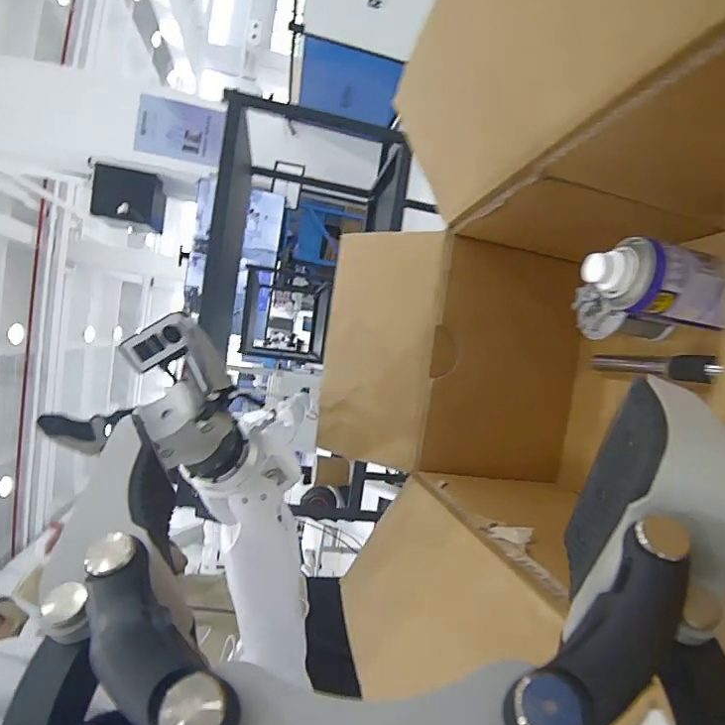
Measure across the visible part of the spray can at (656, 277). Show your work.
Actual size ≈ 4.6 cm
Edges: (650, 317), (662, 243)
Size in pixels = √((662 − 650)² + (317 − 243)²) = 75 px
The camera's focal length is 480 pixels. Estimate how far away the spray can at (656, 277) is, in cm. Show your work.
Depth = focal length × actual size / size in pixels = 480 × 4.6 / 75 = 29.4 cm
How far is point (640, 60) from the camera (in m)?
0.186
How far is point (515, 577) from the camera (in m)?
0.239
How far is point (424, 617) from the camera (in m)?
0.287
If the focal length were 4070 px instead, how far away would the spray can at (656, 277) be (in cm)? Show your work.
Depth = focal length × actual size / size in pixels = 4070 × 4.6 / 75 = 249.6 cm
